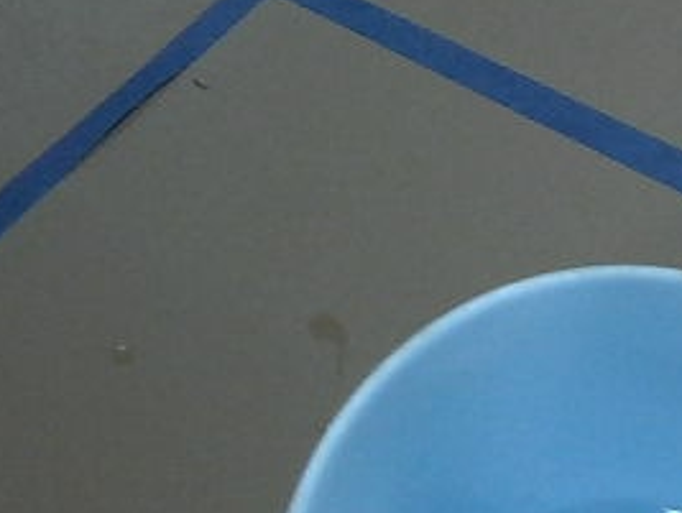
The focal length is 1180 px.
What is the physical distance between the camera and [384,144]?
271mm

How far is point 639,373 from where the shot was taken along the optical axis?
0.160m

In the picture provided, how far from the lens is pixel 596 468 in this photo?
0.597 ft

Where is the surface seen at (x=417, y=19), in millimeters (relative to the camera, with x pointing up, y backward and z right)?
(59, -290, 19)

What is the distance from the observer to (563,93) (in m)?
0.269

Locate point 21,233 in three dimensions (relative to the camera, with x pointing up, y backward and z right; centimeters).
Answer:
(0.6, -27.7, -7.0)

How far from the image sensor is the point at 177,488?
23.6 centimetres

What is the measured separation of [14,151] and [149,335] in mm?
66

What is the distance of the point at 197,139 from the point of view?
0.282 meters

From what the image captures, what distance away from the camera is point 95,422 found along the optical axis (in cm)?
24.7

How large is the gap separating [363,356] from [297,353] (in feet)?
0.045

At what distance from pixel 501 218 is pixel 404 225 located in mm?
21

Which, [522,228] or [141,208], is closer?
[522,228]

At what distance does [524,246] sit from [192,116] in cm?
8.9

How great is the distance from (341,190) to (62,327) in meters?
0.065

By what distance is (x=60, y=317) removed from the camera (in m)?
0.262

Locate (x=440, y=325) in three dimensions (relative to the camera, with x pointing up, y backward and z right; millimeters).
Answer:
(-8, -146, 12)

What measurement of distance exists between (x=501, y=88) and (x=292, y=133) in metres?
0.050

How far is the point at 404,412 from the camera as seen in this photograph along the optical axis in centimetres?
15.1
